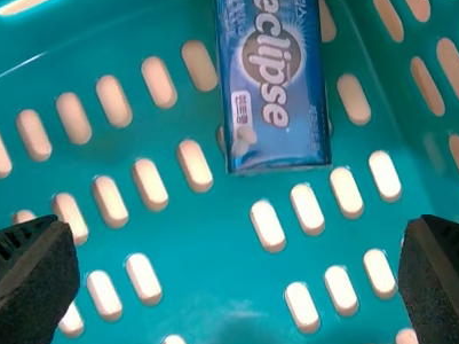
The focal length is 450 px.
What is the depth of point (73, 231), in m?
0.186
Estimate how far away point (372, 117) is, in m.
0.189
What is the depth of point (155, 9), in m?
0.184
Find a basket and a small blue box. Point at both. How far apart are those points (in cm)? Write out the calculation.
Basket: at (60, 76), depth ≈ 18.4 cm
Small blue box: at (268, 24), depth ≈ 16.5 cm
Offset across the image ≈ 8.8 cm
Depth offset = 18.4 − 16.5 = 1.9 cm
Total distance = √(offset across the image² + depth offset²) = √(8.8² + 1.9²) = 9.0 cm
